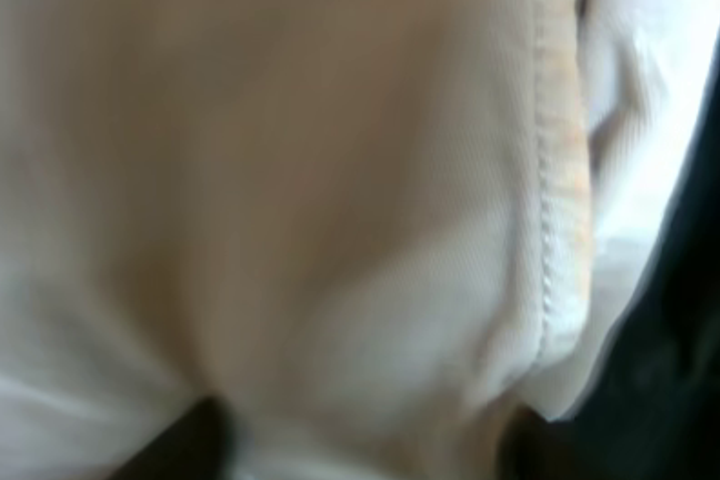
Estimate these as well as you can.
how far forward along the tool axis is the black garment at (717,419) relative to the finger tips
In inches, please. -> around 0.3 in
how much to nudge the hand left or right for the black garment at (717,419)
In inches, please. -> right: 2.5 in
